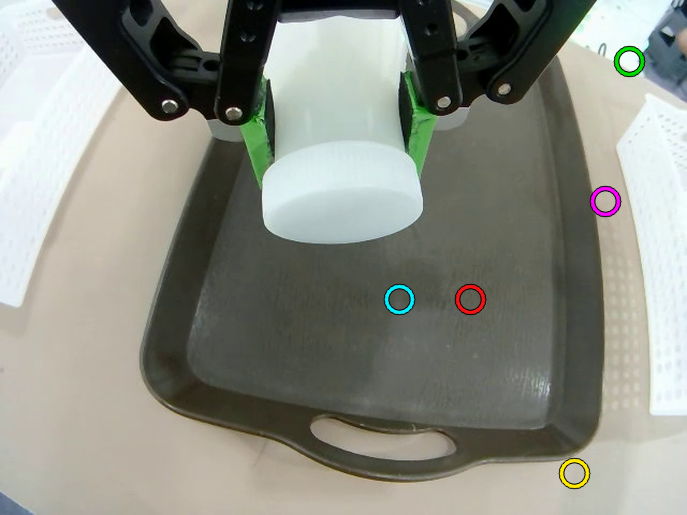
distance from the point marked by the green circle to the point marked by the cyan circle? 29.7 inches
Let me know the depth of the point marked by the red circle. 9.6 inches
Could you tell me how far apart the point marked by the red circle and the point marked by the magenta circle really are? 7.0 inches
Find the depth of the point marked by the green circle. 22.3 inches
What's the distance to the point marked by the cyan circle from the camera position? 9.5 inches
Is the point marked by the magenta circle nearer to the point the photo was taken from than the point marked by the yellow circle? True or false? false
